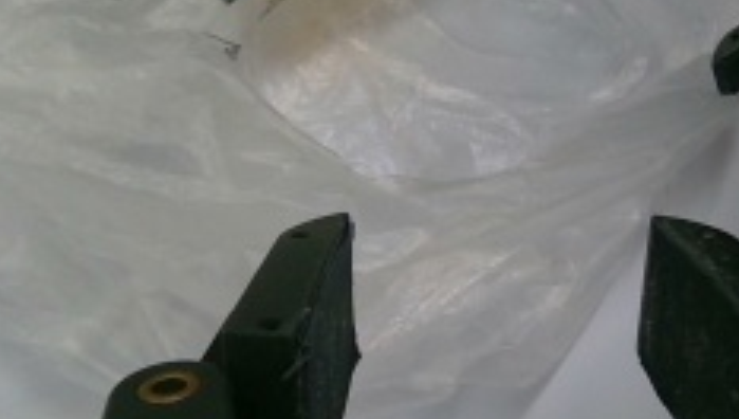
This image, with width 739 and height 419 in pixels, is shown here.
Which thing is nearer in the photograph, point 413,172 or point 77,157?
point 77,157

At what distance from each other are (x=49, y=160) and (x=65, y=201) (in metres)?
0.01

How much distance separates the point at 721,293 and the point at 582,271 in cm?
18.6

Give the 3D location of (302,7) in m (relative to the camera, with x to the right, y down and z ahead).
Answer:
(-0.027, -0.083, 0.296)

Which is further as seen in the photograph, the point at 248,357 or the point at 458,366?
the point at 458,366

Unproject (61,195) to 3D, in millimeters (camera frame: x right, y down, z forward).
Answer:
(-74, -3, 174)

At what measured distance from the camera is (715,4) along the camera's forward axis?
304 millimetres

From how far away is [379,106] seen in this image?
281 mm

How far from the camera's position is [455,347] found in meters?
0.23

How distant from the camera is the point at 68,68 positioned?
0.17 m

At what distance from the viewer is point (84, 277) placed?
21.1 cm

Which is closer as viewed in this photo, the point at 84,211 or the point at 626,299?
the point at 84,211

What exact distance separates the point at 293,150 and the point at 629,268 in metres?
0.17

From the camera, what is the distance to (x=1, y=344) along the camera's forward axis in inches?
8.19

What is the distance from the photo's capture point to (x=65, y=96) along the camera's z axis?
0.564ft

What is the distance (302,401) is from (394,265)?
0.17 m

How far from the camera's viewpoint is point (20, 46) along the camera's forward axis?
6.99 inches

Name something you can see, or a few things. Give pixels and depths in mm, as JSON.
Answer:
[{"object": "bag", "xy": [363, 119], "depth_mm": 276}]
